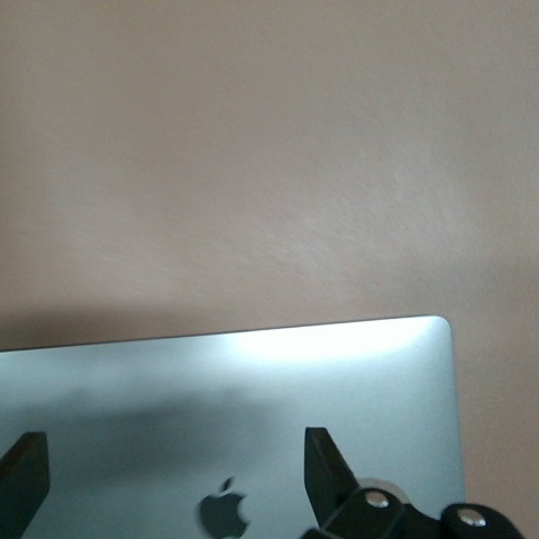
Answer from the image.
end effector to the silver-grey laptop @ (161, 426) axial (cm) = 9.6
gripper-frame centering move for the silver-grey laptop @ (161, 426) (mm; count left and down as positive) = (17, 38)
